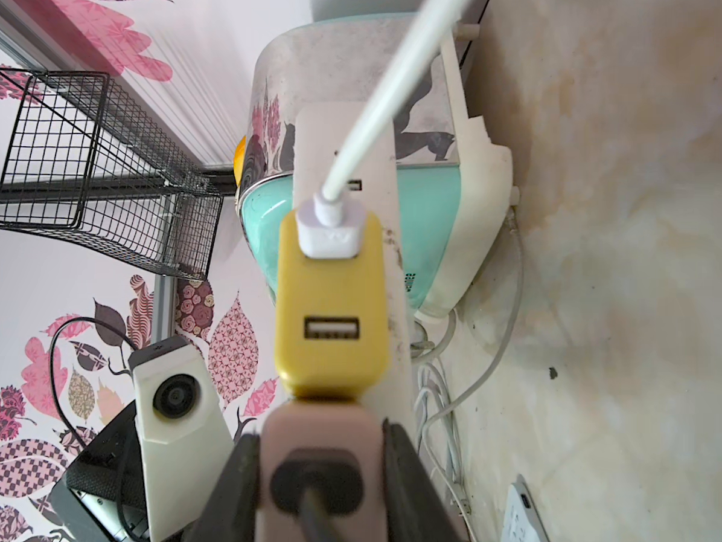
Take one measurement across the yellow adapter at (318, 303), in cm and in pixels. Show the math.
Actual size ≈ 2.4 cm
Opposite edges: (276, 303), (386, 304)
Size in pixels = √((386 − 276)² + (304 − 303)²) = 110 px
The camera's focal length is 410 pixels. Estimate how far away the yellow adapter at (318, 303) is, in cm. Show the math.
Depth = focal length × actual size / size in pixels = 410 × 2.4 / 110 = 8.9 cm
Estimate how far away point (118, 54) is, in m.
0.452
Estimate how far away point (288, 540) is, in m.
0.071
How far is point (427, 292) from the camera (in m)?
0.365
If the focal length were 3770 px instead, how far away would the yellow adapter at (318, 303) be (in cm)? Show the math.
Depth = focal length × actual size / size in pixels = 3770 × 2.4 / 110 = 82.3 cm
